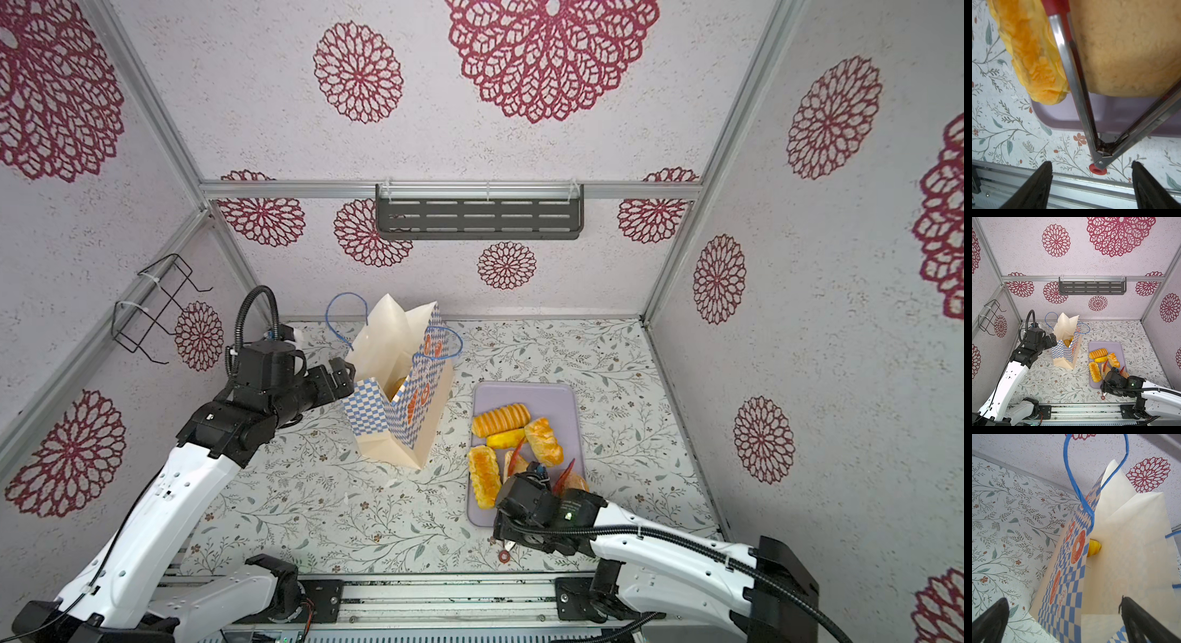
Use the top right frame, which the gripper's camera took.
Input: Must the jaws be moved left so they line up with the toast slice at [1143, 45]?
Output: No
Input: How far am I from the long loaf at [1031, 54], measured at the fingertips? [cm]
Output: 10.2 centimetres
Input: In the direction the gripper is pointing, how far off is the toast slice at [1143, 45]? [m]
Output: 0.016 metres
